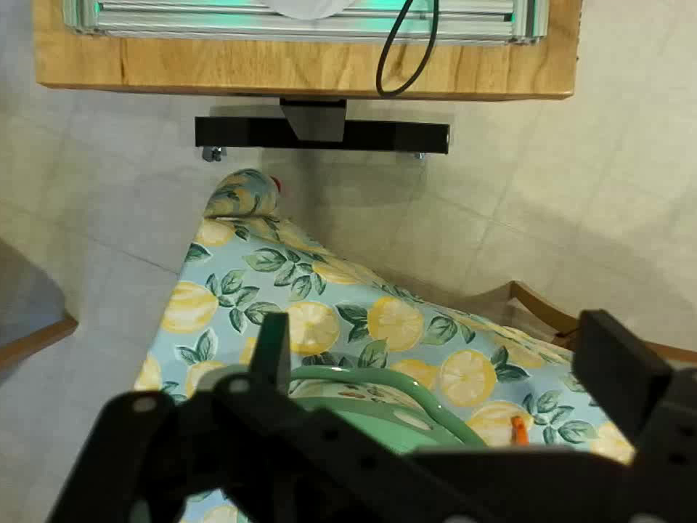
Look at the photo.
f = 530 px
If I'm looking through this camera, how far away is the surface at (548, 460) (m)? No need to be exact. 0.1 meters
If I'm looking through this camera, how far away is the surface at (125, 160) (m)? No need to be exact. 1.4 meters
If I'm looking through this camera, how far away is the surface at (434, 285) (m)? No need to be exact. 1.4 meters
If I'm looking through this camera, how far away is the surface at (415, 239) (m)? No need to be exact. 1.4 meters
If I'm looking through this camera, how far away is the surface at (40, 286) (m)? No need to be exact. 1.4 meters
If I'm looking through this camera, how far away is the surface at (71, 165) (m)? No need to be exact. 1.4 meters
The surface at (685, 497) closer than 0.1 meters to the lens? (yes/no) yes
